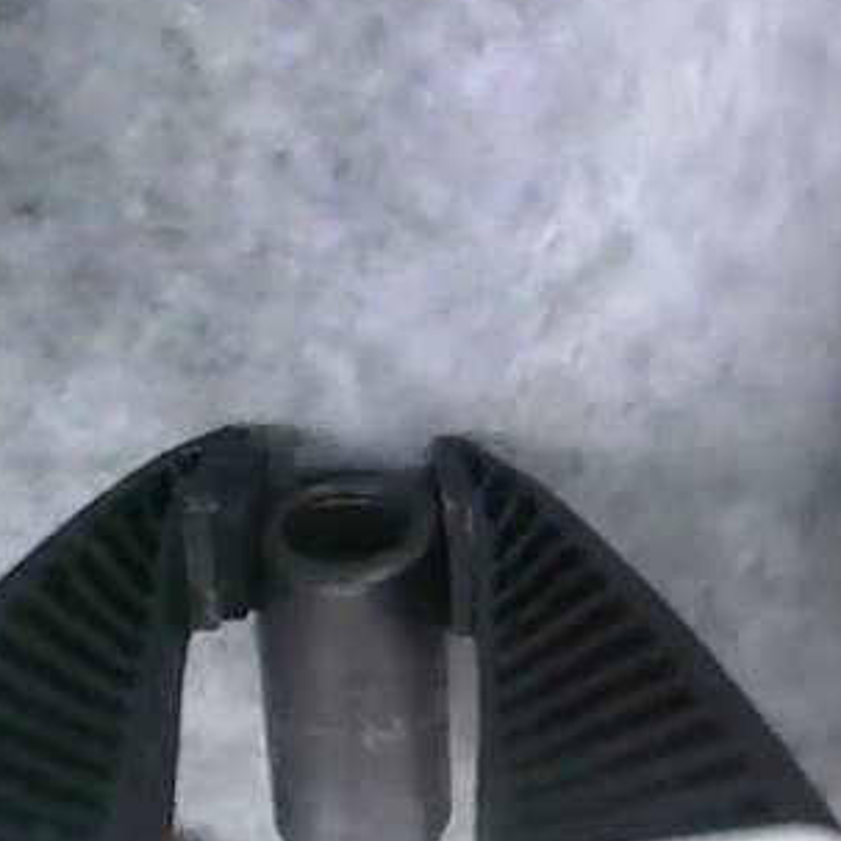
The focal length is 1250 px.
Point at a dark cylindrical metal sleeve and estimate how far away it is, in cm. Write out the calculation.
Location: (359, 717)
Edges: (259, 667), (448, 667)
Size in the image = 448 - 259 = 189 px
Physical size: about 1.7 cm
Distance = focal length * physical size / size in the image = 1250 * 1.7 / 189 = 11.2 cm
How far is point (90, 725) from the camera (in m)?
0.085
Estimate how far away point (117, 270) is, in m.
0.112
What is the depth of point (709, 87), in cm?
10.8
